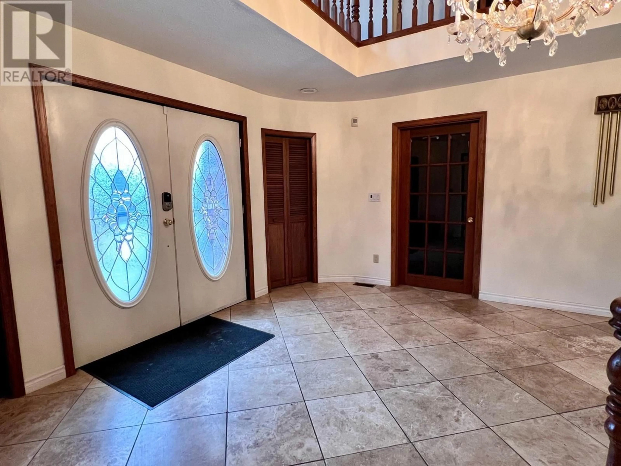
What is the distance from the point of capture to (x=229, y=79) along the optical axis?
319cm

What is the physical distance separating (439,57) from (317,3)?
1.20 meters

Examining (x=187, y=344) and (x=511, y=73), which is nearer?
(x=187, y=344)

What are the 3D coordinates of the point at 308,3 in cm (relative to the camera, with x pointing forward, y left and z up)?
(249, 1, 181)

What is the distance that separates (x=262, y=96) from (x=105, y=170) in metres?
1.97

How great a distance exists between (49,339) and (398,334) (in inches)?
104

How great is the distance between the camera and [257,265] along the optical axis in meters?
3.80

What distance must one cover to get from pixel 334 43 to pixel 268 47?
658 mm

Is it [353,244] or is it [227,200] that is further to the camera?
[353,244]

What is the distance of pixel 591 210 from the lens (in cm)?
307

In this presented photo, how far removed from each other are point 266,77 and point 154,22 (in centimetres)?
120

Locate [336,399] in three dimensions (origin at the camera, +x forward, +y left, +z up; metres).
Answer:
(1.95, -0.16, -1.03)

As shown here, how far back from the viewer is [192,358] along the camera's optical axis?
96.7 inches

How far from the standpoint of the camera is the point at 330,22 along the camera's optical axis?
2736 mm

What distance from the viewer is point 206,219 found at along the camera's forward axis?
320 centimetres

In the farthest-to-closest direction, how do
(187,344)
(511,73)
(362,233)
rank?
1. (362,233)
2. (511,73)
3. (187,344)

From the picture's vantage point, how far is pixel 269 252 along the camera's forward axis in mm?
4008

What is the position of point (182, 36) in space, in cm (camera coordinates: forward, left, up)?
(229, 93, 143)

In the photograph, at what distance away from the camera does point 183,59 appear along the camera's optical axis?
2.69 m

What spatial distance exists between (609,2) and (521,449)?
2363 mm

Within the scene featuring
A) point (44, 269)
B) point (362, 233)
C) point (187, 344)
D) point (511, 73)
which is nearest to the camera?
point (44, 269)

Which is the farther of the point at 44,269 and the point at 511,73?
the point at 511,73

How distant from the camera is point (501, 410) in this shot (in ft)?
6.01
